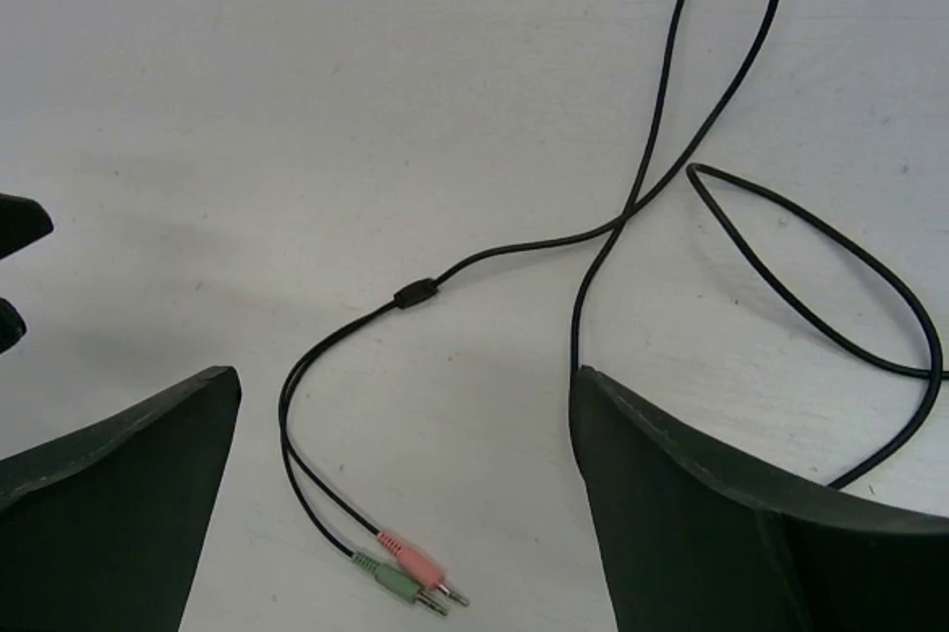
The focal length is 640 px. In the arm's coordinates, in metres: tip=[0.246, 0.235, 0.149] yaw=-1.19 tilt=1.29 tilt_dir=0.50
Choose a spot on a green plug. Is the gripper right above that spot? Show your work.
Green plug: at (389, 577)
Where the gripper would land: (540, 465)
Gap right in the image ≈ -0.067 m
Gap up in the image ≈ -0.044 m
Image right, in the arm's axes = (cos(yaw), sin(yaw)) = (cos(-1.19), sin(-1.19)) = (0.372, -0.928)
Image up, in the arm's axes = (-sin(yaw), cos(yaw)) = (0.928, 0.372)
Move = gap right × image right + gap up × image up = -0.067 × (0.372, -0.928) + (-0.044) × (0.928, 0.372) = (-0.066, 0.046) m
Target = tip + move = (0.246, 0.235) + (-0.066, 0.046) = (0.180, 0.281) m
Distance to move = √((-0.066)² + 0.046²) = 0.080 m
Lined up (within 0.02 m)? 0.080 ≥ 0.02, so no
